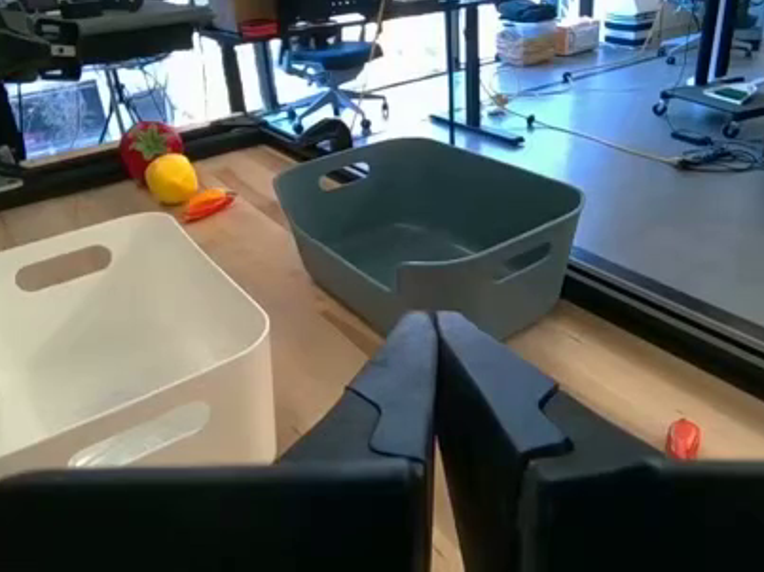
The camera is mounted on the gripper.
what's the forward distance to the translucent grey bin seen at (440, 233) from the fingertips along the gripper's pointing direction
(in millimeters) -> 372
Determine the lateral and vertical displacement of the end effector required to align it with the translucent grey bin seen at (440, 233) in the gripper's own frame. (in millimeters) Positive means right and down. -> [36, 121]
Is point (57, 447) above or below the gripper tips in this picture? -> below
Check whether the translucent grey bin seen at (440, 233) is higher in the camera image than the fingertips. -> yes
